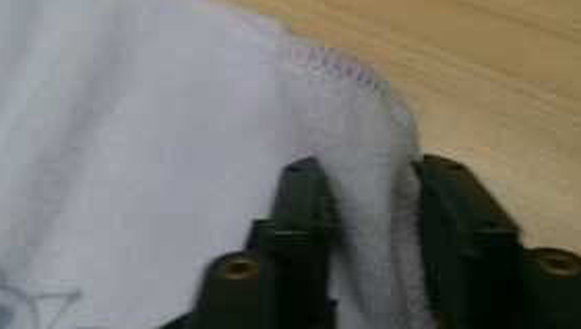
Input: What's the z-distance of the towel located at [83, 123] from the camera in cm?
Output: Approx. 11.8 cm.
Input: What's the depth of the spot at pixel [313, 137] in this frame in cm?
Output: Approx. 9.5 cm.
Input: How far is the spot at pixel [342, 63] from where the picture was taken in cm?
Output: Approx. 9.9 cm.
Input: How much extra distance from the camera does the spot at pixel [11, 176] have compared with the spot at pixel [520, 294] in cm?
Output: Approx. 4.6 cm.
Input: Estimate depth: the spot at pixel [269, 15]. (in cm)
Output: Approx. 14.1 cm.
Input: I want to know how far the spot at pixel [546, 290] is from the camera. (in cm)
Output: Approx. 5.9 cm.
